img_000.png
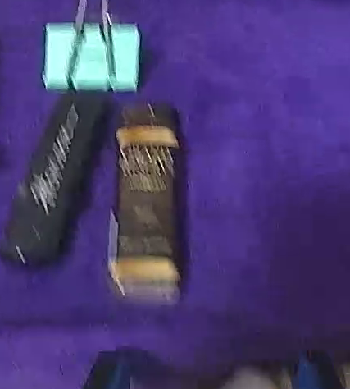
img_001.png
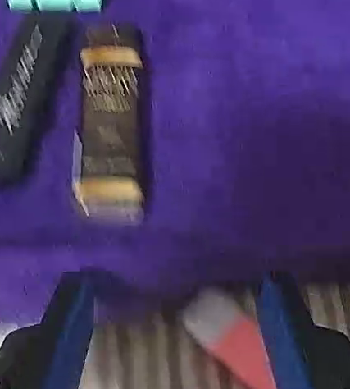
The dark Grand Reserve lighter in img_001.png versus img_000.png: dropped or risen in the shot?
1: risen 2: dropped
1: risen
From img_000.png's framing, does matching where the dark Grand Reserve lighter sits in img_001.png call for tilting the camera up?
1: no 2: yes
1: no
